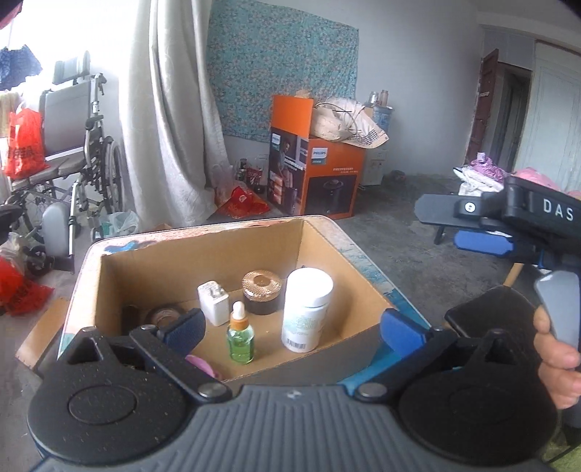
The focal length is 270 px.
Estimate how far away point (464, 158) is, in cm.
304.7
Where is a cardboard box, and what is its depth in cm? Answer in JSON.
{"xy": [363, 287], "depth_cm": 32.4}
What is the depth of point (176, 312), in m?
0.367
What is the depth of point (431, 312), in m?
1.108
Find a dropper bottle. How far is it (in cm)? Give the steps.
Location: (240, 336)
Opposite edges: (226, 332), (254, 332)
Apparent size = 254 - 226 = 28 px
Physical size: about 3.3 cm
Distance from the camera = focal length * physical size / apparent size = 270 * 3.3 / 28 = 31.8 cm
